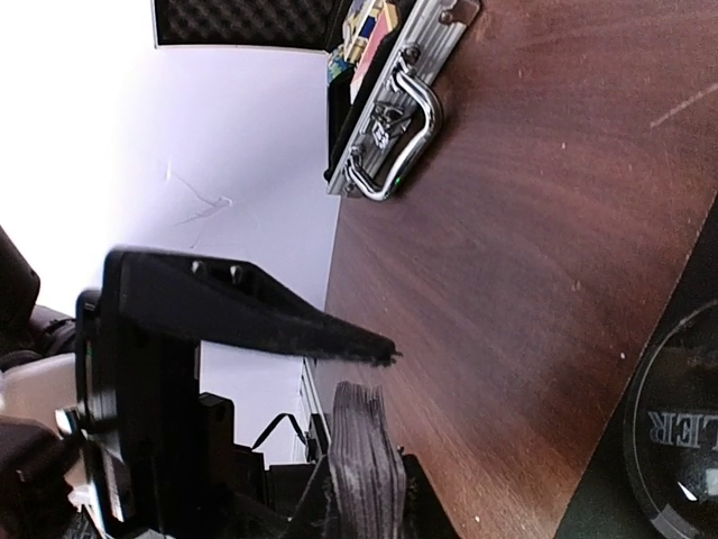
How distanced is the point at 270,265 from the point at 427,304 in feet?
1.073

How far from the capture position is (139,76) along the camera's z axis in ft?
1.174

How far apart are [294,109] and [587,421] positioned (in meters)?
0.427

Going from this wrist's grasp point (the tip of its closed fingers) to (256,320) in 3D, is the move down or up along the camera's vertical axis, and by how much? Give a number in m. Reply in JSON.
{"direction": "up", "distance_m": 0.040}

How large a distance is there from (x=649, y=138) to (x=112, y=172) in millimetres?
511

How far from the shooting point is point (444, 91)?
0.665 ft

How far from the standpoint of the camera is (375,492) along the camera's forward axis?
0.070 meters

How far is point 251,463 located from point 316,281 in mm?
251

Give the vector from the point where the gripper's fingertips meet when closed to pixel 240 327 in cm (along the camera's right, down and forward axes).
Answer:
(-3.4, -3.9, 0.3)

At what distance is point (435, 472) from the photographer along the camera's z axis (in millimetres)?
183

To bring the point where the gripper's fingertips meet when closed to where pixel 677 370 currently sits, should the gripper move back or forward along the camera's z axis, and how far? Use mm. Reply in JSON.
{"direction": "back", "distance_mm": 25}

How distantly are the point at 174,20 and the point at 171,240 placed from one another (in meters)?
0.274

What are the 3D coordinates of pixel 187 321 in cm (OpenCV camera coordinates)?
(-4.7, 1.5, 9.3)

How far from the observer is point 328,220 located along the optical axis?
48.4 centimetres

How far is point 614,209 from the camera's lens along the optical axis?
0.098m

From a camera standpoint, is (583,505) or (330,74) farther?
(330,74)

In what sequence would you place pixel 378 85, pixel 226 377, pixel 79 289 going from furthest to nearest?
pixel 226 377 → pixel 79 289 → pixel 378 85

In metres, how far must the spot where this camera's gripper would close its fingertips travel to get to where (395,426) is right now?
0.156

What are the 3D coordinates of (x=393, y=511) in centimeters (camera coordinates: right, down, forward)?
(0.6, 4.8, 6.4)

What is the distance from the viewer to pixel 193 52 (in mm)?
362

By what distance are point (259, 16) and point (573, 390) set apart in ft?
1.444

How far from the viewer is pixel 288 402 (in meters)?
0.593

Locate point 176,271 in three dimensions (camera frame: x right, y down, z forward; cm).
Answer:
(-5.1, 0.1, 9.4)

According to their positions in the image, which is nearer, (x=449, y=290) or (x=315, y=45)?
(x=449, y=290)

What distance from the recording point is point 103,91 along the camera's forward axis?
1.153ft

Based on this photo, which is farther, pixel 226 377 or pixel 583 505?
pixel 226 377

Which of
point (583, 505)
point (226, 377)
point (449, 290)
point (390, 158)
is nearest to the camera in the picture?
point (583, 505)
